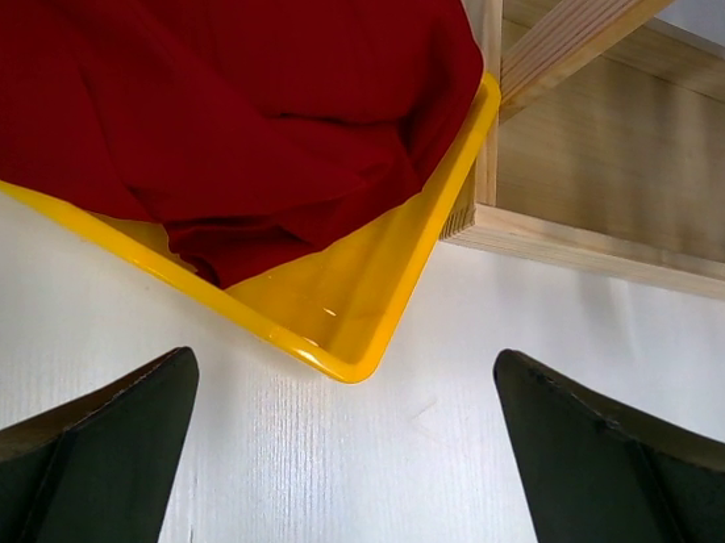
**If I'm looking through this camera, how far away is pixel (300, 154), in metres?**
approx. 0.279 m

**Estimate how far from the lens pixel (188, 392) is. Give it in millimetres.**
approx. 139 mm

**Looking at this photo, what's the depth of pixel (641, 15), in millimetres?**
approx. 293 mm

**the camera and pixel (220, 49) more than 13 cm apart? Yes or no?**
yes

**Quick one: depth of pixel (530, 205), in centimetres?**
approx. 43.4 cm

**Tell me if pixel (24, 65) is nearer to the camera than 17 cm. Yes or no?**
no

